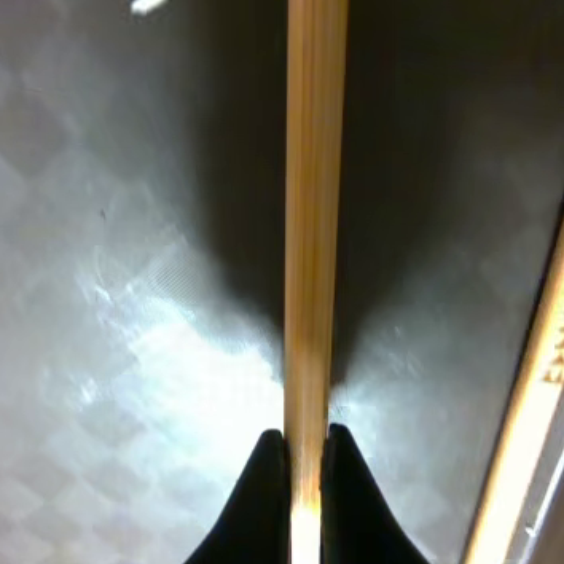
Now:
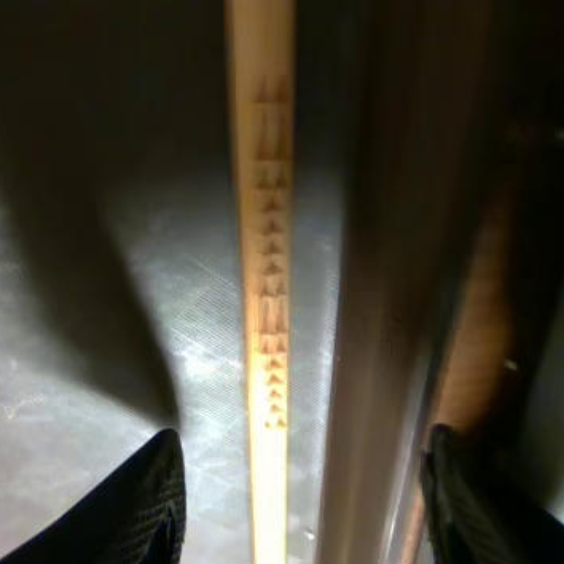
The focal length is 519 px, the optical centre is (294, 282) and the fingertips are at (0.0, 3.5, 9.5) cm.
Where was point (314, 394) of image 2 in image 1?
out of view
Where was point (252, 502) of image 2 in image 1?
[490, 481]
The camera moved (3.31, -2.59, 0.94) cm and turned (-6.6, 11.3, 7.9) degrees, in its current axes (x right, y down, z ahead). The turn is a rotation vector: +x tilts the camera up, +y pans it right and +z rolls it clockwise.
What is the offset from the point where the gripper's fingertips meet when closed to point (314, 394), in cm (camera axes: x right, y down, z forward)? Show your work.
In image 1: out of view, so can't triangulate
Depth by eye ≈ 9.8 cm
Right of the camera = (x − centre x) × depth ÷ focal length = (314 − 294) × 9.8 ÷ 519 = 0.4 cm
Down from the camera = (y − centre y) × depth ÷ focal length = (394 − 282) × 9.8 ÷ 519 = 2.1 cm
From the fingertips = (right, down, depth) − fingertips = (0.4, 2.1, 9.8) − (0.0, 3.5, 9.5) = (0.4, -1.4, 0.3) cm
Between the fingers? maybe
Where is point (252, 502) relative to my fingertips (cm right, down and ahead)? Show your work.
In image 1: (490, 481)
Lens distortion: small
With the camera's turn undone = (490, 481) rotated by (6.6, -11.3, -7.9) degrees = (395, 387)
Shift in x = 395 − 252 = 143 px
Pixels from centre = 395 − 294 = 101 px
Depth = (focal length × move right − pixels from centre × move ahead) ÷ shift = (519 × 3.31 − 101 × 0.94) ÷ 143 = (1717.89 − 94.94) ÷ 143 = 1622.95 ÷ 143 = 11.3 cm
Right of the camera = (x − centre x) × depth ÷ focal length = (252 − 294) × 11.3 ÷ 519 = -0.9 cm
Down from the camera = (y − centre y) × depth ÷ focal length = (502 − 282) × 11.3 ÷ 519 = 4.8 cm
From the fingertips = (right, down, depth) − fingertips = (-0.9, 4.8, 11.3) − (0.0, 3.5, 9.5) = (-0.9, 1.3, 1.8) cm
Between the fingers? no
